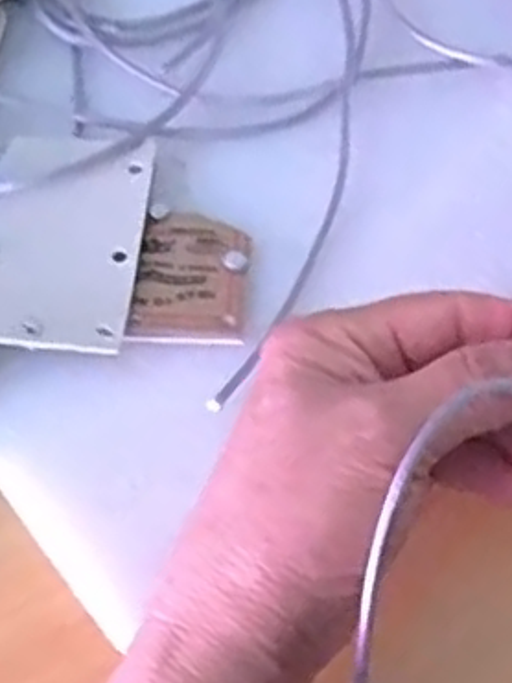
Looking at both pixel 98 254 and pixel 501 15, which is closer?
pixel 98 254

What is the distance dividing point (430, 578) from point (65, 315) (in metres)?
0.145

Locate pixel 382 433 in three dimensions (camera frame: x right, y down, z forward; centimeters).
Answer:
(3.0, 2.2, 24.7)

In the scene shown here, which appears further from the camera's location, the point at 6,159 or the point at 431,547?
the point at 6,159

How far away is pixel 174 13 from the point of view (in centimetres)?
42.5

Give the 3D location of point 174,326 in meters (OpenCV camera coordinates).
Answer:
(-0.026, -0.004, 0.352)

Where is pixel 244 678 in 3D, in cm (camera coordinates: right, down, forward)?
(-0.3, 7.9, 23.9)

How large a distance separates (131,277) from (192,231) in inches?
1.11

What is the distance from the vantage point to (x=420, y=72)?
398 millimetres

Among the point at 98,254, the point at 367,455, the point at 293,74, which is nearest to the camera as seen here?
the point at 367,455

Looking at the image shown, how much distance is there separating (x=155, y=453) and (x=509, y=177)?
0.525 feet

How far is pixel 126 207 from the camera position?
373 mm

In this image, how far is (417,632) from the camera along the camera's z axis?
317mm

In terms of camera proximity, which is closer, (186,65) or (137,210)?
(137,210)

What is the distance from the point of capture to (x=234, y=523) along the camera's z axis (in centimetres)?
24.7

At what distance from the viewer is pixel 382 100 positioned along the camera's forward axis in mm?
393

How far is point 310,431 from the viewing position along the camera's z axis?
0.250 metres

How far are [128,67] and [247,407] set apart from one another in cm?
19.1

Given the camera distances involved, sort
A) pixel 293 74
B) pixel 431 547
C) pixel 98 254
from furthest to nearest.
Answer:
1. pixel 293 74
2. pixel 98 254
3. pixel 431 547

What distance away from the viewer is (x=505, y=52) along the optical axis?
40.3cm

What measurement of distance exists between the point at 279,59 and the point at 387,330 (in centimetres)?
16.8

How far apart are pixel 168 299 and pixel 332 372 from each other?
108 millimetres

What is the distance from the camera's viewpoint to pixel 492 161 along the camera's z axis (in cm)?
38.0
